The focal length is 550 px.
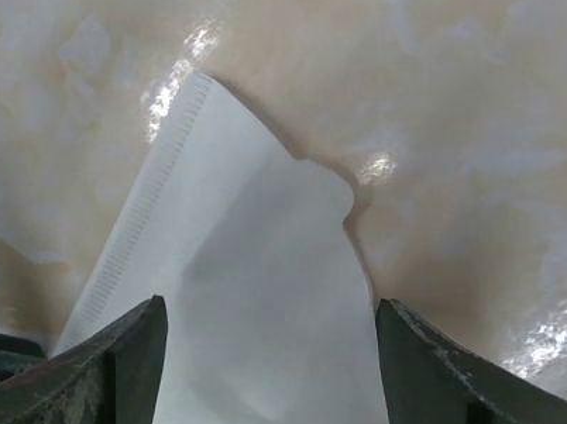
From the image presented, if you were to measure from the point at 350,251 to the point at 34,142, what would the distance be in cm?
10.1

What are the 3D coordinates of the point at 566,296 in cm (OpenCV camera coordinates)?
(7.1, 2.1, 13.8)

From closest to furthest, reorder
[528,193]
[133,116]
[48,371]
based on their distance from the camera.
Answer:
[48,371], [528,193], [133,116]

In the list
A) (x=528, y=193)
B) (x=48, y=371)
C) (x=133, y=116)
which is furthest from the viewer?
(x=133, y=116)

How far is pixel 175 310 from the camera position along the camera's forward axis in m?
0.163

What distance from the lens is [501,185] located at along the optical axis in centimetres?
13.8

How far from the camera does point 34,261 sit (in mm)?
174

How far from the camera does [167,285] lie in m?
0.163

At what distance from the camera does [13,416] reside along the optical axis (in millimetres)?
72

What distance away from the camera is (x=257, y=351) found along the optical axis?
6.25 inches

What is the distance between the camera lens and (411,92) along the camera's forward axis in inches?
5.52

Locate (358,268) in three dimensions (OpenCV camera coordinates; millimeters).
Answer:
(20, 15, 149)

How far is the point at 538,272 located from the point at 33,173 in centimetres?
14.7

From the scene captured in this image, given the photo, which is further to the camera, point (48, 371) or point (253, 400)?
point (253, 400)

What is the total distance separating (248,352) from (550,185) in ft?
0.304

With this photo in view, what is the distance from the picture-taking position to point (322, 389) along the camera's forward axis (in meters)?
0.156

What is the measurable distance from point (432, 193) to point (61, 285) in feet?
0.380

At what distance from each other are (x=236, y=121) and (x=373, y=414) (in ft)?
0.296

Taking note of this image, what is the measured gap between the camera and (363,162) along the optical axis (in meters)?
0.145

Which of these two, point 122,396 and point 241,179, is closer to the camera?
point 122,396

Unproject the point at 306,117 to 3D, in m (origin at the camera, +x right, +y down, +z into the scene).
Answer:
(0.006, -0.025, 0.147)

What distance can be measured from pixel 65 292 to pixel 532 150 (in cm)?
14.1

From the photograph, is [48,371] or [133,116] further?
[133,116]
